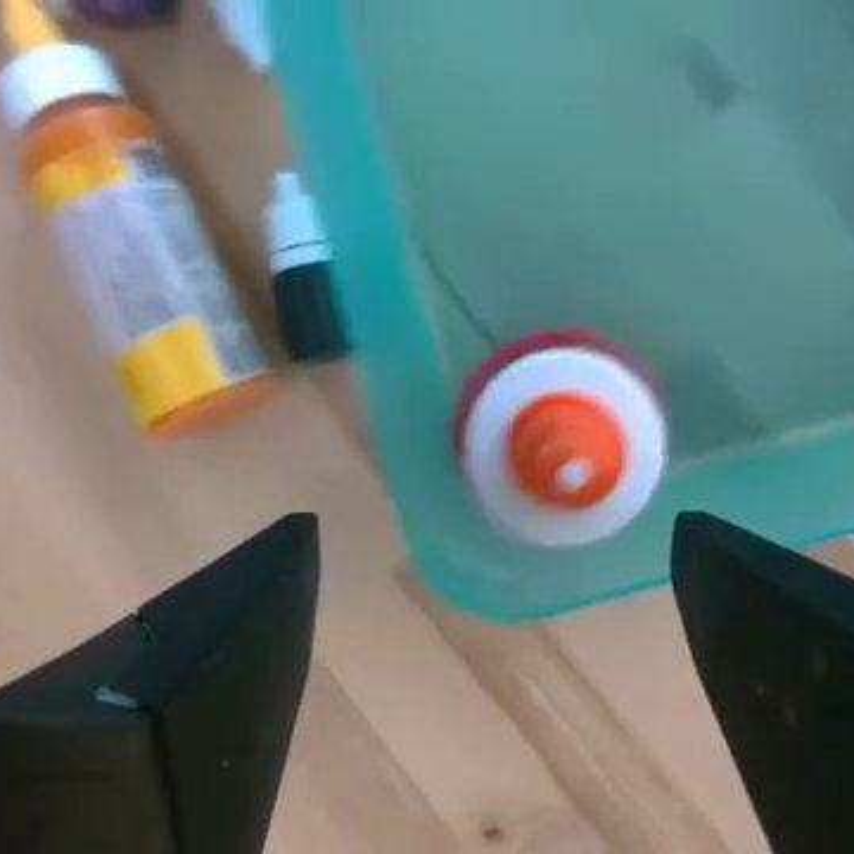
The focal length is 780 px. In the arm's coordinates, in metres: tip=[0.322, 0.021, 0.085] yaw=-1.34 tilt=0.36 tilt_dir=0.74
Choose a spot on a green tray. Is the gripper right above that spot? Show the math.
Green tray: pixel (399, 451)
Going straight down, the gripper lands at: (514, 555)
Gap right in the picture: about -0.039 m
Gap up in the picture: about 0.006 m
Picture right, in the arm's axes = (cos(yaw), sin(yaw)) = (cos(-1.34), sin(-1.34)) = (0.229, -0.973)
Picture up, in the arm's axes = (-sin(yaw), cos(yaw)) = (0.973, 0.229)
Move = gap right * picture right + gap up * picture up = -0.039 * (0.229, -0.973) + 0.006 * (0.973, 0.229) = (-0.003, 0.039) m
Goal = tip + move = (0.322, 0.021) + (-0.003, 0.039) = (0.319, 0.060) m
Length of the move = sqrt((-0.003)^2 + 0.039^2) = 0.039 m
Lined up (within 0.02 m)? 0.039 >= 0.02, so no
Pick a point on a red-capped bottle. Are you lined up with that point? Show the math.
Red-capped bottle: pixel (561, 440)
Going straight down, the gripper lands at: (514, 555)
Gap right in the picture: about 0.006 m
Gap up in the picture: about 0.017 m
Picture right, in the arm's axes = (cos(yaw), sin(yaw)) = (cos(-1.34), sin(-1.34)) = (0.229, -0.973)
Picture up, in the arm's axes = (-sin(yaw), cos(yaw)) = (0.973, 0.229)
Move = gap right * picture right + gap up * picture up = 0.006 * (0.229, -0.973) + 0.017 * (0.973, 0.229) = (0.018, -0.002) m
Goal = tip + move = (0.322, 0.021) + (0.018, -0.002) = (0.340, 0.019) m
Length of the move = sqrt(0.018^2 + (-0.002)^2) = 0.018 m
Lined up (within 0.02 m)? 0.018 < 0.02, so yes
